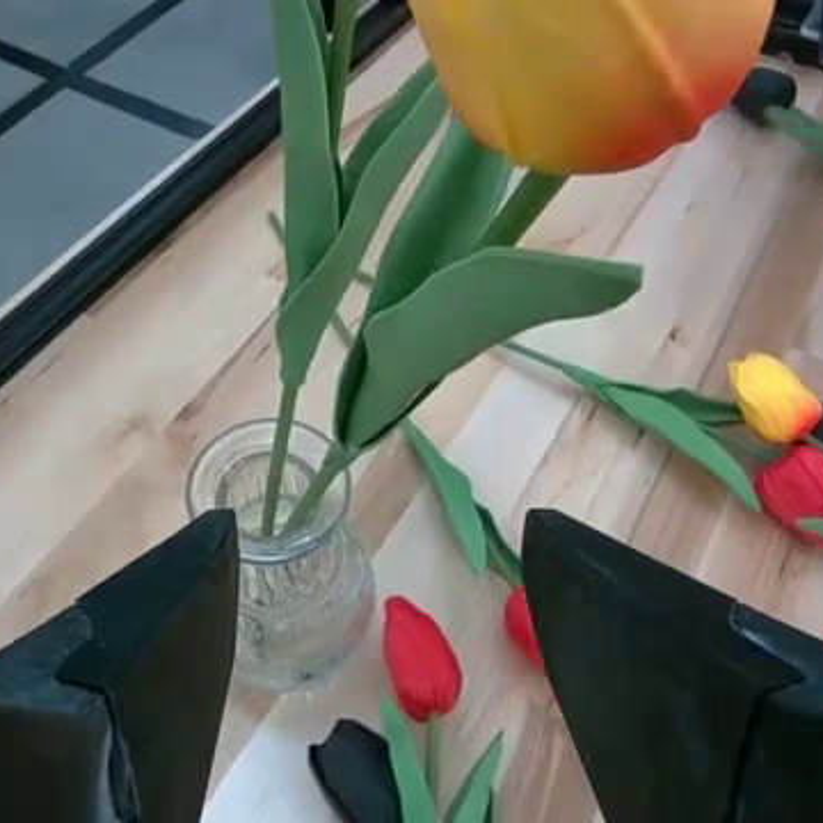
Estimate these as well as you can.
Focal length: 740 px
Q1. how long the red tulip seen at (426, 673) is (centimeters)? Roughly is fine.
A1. 5 cm

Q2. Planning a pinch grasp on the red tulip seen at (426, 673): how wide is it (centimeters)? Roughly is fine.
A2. 3 cm

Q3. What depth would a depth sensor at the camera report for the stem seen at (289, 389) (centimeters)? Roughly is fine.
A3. 22 cm

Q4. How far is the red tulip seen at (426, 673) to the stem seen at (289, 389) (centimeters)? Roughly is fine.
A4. 14 cm

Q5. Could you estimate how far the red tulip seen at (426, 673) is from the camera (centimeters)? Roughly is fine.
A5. 30 cm

